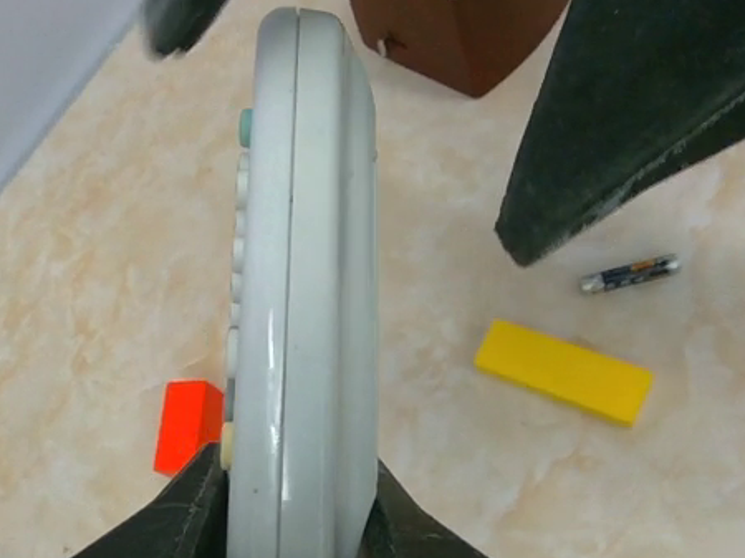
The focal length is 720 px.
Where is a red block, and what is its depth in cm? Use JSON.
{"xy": [189, 428], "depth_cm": 38.1}
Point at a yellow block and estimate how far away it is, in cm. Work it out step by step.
Location: (570, 373)
Edge pixels: (481, 344), (644, 399)
Apparent size = √((644 − 481)² + (399 − 344)²) = 172 px
Real size ≈ 7.5 cm
Depth = focal length × real size / apparent size = 720 × 7.5 / 172 = 31.4 cm
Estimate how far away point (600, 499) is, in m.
0.314
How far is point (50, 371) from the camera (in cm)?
46.8
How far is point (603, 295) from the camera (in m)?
0.343
